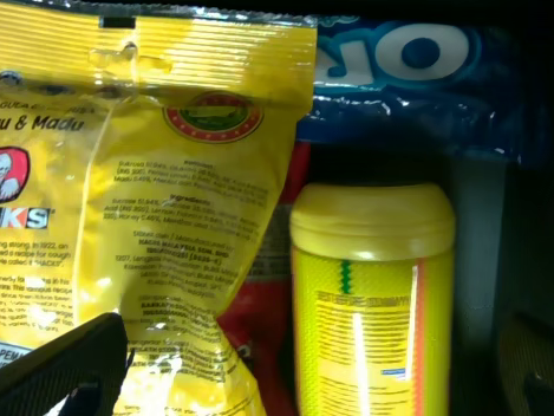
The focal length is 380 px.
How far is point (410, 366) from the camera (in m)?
0.12
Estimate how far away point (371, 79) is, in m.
0.12
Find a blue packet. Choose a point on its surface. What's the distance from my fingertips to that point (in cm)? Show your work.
Where the fingertips would meet: at (306, 342), depth ≈ 9.5 cm
Blue packet: at (422, 89), depth ≈ 12.0 cm
Ahead = object depth - fingertip depth = 12.0 - 9.5 = 2.5 cm
Right of the fingertips ≈ 3.6 cm
Down from the fingertips ≈ -7.0 cm
Total distance = sqrt(ahead^2 + right^2 + down^2) = sqrt(2.5^2 + 3.6^2 + (-7.0)^2) = 8.3 cm
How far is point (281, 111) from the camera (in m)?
0.12
